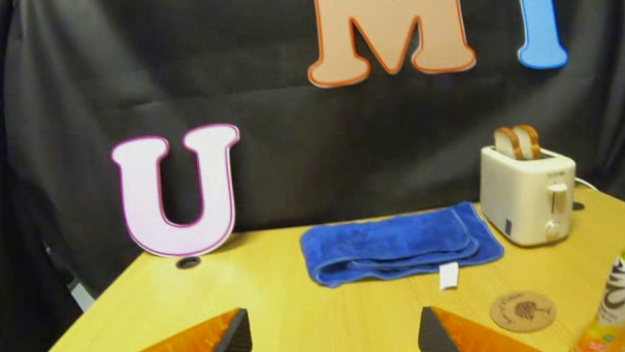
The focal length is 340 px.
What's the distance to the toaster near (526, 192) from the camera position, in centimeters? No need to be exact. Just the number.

43

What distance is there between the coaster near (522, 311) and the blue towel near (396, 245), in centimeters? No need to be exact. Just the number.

24

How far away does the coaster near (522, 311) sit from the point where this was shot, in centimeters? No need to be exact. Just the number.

32

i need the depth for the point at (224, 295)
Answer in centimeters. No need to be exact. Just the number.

48

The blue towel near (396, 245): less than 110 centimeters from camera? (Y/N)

Y.

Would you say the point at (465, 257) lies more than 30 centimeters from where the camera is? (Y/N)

Y.

